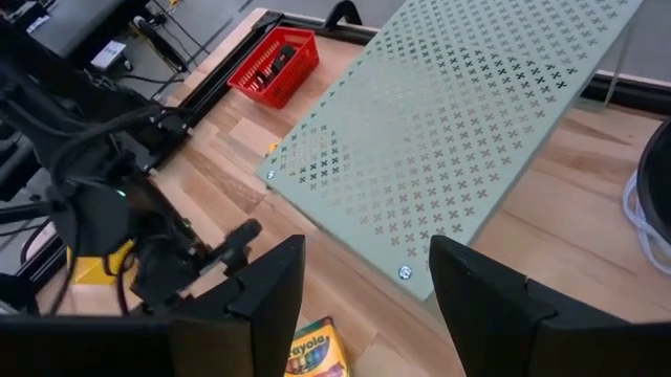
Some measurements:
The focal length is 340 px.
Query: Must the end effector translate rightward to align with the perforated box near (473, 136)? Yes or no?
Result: Yes.
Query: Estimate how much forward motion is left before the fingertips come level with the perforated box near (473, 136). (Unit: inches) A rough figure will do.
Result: 7 inches.
